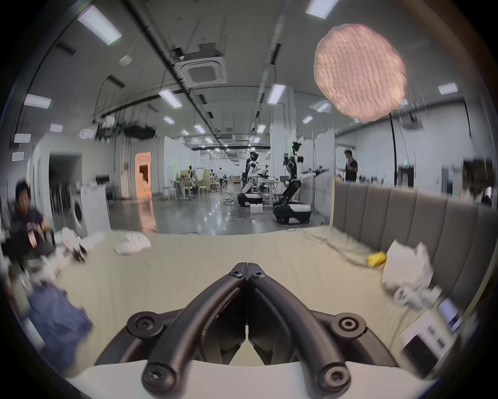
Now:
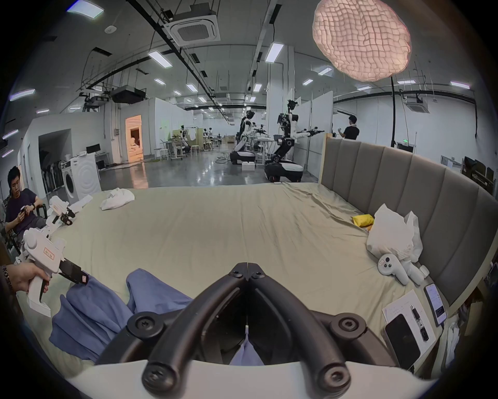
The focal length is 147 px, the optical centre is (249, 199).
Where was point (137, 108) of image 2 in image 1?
[147, 144]
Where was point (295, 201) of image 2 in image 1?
[311, 248]
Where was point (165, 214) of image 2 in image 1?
[186, 265]
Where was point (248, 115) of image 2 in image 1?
[253, 157]
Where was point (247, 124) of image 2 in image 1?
[251, 166]
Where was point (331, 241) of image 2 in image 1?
[350, 285]
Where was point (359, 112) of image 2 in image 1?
[358, 141]
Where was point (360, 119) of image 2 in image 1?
[360, 149]
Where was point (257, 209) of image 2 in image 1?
[277, 260]
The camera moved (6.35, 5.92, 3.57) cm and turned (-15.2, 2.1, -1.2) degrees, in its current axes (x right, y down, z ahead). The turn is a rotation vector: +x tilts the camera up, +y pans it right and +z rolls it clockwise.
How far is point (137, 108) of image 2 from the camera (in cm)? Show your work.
In image 1: (147, 144)
Lens distortion: too large to triangulate
Estimated depth: about 460.5 cm
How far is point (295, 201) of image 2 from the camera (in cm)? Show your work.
In image 1: (311, 248)
Lens distortion: too large to triangulate
Estimated depth: about 71.7 cm
